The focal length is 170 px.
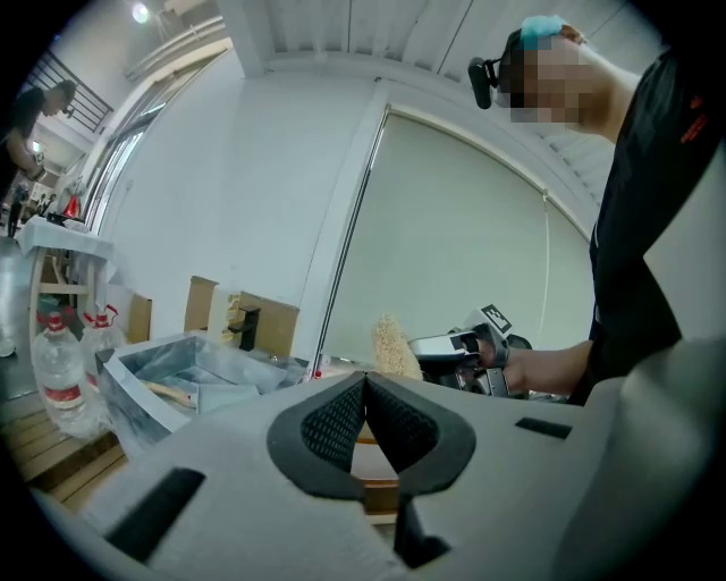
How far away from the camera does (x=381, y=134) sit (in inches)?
40.50

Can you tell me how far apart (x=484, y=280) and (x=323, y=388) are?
4.291ft

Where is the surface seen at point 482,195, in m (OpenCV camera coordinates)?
(0.942, -0.732, 1.097)

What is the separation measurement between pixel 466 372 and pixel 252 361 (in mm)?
645

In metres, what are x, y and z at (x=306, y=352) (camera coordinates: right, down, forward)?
(-0.242, 0.275, 0.689)

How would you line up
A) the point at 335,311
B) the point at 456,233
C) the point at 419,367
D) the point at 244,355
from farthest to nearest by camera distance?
the point at 456,233
the point at 335,311
the point at 244,355
the point at 419,367

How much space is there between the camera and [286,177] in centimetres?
74.3

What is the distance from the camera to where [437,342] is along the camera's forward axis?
20.5 centimetres

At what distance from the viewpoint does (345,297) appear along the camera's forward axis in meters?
0.935

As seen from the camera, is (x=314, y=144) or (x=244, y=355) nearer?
(x=244, y=355)

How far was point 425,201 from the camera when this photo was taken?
1.026 metres

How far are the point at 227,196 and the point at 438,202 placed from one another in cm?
127.6

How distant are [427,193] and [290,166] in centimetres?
85.6

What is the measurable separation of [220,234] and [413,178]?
3.957ft

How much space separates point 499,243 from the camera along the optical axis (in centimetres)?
109.1

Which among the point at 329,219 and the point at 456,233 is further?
the point at 456,233

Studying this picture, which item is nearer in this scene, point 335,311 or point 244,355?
point 244,355

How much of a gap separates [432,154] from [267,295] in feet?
4.824

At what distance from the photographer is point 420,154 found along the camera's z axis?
105.0 cm

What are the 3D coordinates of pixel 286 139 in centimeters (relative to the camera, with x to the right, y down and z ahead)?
(-44.1, -85.7, 74.9)

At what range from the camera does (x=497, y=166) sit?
115.5cm

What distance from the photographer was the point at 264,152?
2.409 ft

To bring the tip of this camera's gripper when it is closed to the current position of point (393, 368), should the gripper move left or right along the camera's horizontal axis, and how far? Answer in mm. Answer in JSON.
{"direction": "right", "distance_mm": 24}

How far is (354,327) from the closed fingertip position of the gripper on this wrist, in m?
0.837

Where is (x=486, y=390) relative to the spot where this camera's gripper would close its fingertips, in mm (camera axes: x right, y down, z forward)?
(148, 77, 61)

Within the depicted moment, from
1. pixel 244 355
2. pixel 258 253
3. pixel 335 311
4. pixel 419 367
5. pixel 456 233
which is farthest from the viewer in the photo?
pixel 456 233

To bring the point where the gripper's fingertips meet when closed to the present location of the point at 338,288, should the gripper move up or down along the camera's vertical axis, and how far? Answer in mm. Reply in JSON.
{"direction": "up", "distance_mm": 51}
